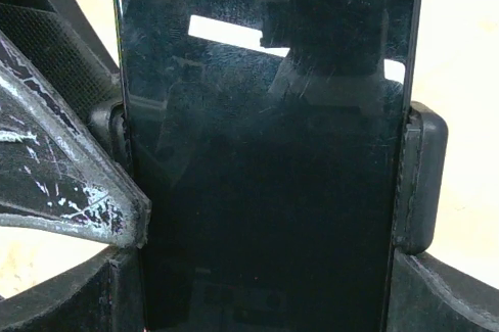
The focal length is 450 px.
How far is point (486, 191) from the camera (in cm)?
31.5
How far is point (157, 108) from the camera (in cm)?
11.1
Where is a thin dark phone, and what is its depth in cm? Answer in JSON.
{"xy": [268, 24], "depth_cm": 10.4}
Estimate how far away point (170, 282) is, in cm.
12.4
